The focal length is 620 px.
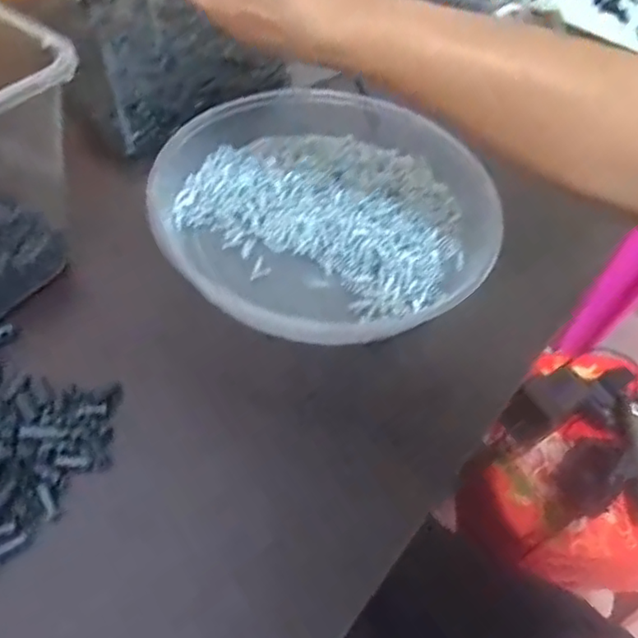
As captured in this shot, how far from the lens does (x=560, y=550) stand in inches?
25.55

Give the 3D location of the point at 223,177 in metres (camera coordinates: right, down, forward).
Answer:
(-0.071, -0.105, 0.464)

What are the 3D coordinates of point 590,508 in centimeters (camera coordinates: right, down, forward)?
(28.8, 20.1, 66.0)

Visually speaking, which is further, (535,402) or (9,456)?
(535,402)

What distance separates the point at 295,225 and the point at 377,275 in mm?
71

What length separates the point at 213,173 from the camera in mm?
466

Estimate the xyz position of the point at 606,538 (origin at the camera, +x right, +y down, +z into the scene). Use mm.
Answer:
(303, 232, 656)

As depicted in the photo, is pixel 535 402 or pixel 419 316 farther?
pixel 535 402

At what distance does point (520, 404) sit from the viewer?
28.51 inches

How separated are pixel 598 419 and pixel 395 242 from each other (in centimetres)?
42.8

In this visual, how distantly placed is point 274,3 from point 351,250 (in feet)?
0.592

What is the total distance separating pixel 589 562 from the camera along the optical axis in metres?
0.642

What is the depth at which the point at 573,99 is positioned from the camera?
269mm

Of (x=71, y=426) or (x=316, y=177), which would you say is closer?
(x=71, y=426)

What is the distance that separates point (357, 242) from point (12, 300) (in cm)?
22.3

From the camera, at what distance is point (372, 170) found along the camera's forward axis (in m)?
0.479

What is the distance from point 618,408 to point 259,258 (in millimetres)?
528

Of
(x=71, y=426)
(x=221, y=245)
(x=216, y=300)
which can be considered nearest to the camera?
(x=71, y=426)

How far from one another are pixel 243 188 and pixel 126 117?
10.4 cm

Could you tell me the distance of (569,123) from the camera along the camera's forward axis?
0.903ft

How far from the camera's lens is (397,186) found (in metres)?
0.473

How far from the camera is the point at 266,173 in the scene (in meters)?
0.474

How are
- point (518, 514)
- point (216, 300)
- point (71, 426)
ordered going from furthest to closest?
point (518, 514), point (216, 300), point (71, 426)
